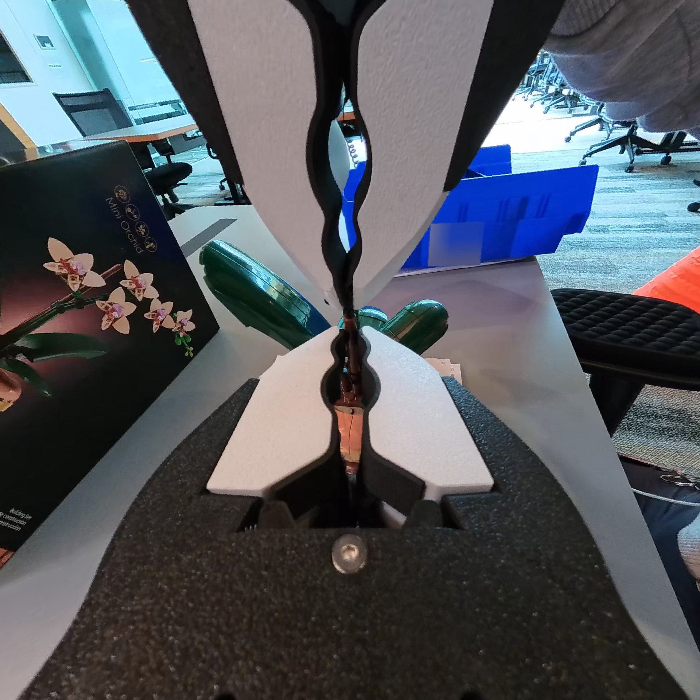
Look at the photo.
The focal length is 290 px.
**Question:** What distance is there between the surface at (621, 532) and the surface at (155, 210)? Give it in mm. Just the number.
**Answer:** 408

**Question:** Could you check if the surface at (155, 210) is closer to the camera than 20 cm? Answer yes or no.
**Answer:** no

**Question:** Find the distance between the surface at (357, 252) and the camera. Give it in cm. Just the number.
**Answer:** 9.7

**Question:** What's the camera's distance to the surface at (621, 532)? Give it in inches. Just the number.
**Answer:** 6.6

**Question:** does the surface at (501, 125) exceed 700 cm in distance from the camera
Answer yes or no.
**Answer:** no

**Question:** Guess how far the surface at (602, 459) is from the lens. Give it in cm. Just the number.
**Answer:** 19.9

